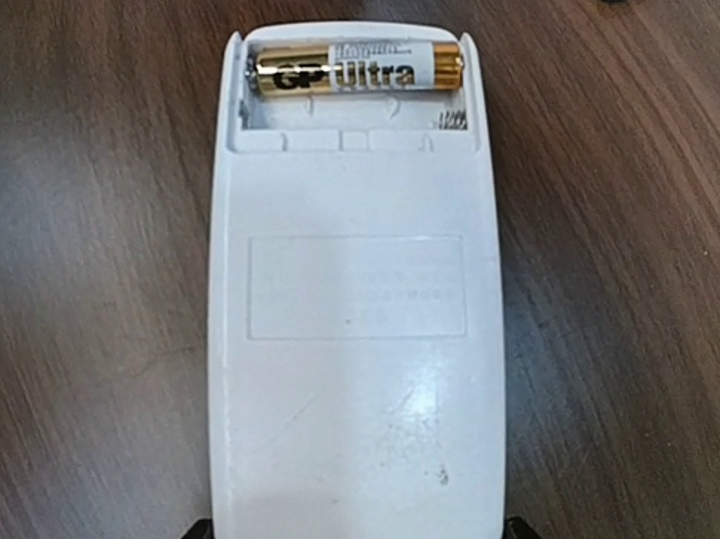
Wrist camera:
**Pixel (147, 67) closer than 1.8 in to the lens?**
nope

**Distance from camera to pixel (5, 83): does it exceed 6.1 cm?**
yep

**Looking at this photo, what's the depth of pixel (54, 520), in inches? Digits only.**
3.7

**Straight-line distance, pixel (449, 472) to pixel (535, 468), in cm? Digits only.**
3.1

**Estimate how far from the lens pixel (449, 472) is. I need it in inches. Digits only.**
3.2

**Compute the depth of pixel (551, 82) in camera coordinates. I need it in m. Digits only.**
0.115

